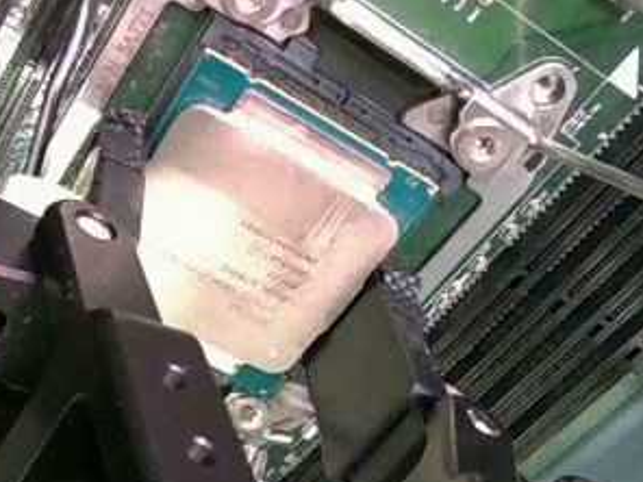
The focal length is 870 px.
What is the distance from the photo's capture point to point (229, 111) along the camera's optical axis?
13.9 centimetres

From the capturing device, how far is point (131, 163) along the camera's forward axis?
0.131 meters

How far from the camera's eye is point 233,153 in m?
0.138

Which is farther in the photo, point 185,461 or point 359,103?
point 359,103

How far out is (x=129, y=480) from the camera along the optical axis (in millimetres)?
71

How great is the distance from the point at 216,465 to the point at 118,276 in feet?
0.108

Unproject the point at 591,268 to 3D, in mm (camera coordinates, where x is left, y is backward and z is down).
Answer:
(-49, -168, 5)

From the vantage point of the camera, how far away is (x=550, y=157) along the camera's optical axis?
14.9 cm

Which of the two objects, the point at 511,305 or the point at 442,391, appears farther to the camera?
the point at 511,305

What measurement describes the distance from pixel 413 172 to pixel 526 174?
0.021 meters

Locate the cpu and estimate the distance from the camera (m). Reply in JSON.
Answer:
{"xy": [272, 220], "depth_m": 0.143}

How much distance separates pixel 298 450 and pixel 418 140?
0.076 metres

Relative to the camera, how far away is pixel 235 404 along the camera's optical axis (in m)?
0.170

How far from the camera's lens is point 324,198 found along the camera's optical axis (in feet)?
0.468

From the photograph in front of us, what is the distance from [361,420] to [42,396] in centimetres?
5.9

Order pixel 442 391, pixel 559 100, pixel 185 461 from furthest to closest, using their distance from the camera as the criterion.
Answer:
pixel 559 100 > pixel 442 391 > pixel 185 461

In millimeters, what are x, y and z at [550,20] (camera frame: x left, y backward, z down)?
(-36, -147, -35)

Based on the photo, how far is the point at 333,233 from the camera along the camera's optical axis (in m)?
0.146
